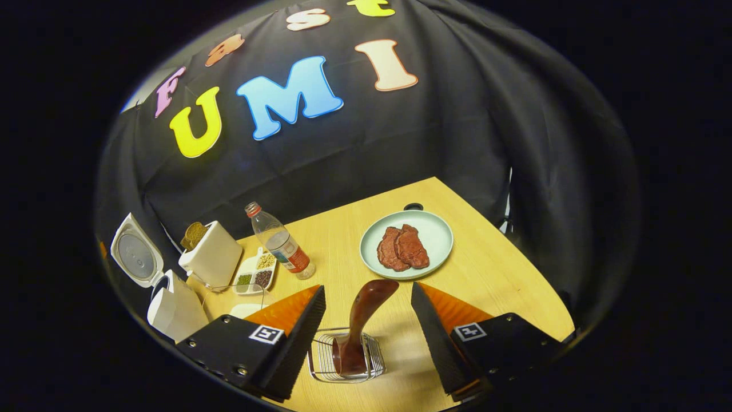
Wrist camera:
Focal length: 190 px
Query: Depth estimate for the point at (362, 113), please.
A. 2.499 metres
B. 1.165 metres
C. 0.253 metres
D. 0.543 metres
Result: D. 0.543 metres
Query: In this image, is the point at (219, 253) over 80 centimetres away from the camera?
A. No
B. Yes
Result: A. No
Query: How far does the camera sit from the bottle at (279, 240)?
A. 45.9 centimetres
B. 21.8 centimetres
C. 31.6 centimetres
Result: C. 31.6 centimetres
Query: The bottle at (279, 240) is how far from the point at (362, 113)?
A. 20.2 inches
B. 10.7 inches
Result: A. 20.2 inches
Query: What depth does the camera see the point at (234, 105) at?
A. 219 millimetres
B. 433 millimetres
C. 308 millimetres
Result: B. 433 millimetres
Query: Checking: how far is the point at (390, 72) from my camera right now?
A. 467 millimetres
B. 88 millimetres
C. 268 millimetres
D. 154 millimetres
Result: A. 467 millimetres
